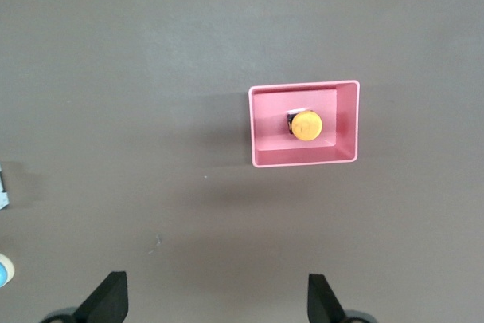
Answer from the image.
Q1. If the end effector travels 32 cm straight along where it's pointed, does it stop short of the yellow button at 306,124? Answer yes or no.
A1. no

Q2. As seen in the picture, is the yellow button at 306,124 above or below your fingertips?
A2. The yellow button at 306,124 appears above the fingertips in the picture.

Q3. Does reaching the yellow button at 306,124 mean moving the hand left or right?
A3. Hmm, right.

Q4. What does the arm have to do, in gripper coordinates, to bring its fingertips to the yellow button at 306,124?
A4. Shift 9.8 cm right, 9.0 cm up and 24.4 cm forward.

